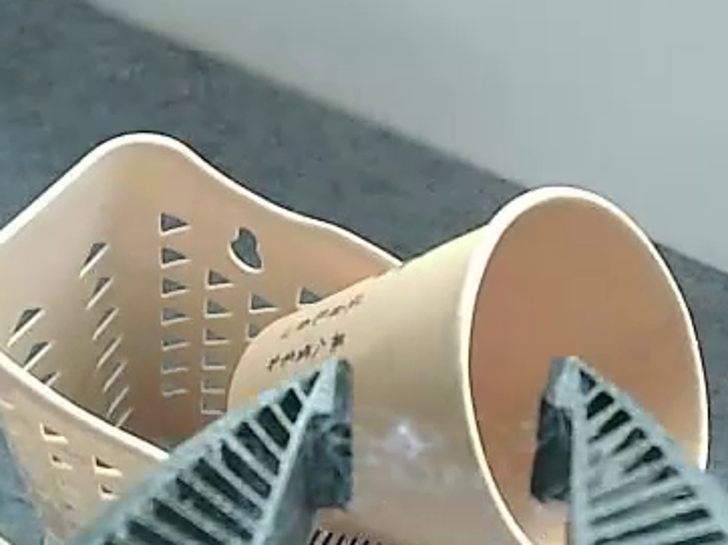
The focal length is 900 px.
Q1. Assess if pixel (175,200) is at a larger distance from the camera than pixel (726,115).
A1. no

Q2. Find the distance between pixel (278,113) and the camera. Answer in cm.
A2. 48.0 cm

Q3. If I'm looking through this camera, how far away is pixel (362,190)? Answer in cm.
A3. 45.7 cm

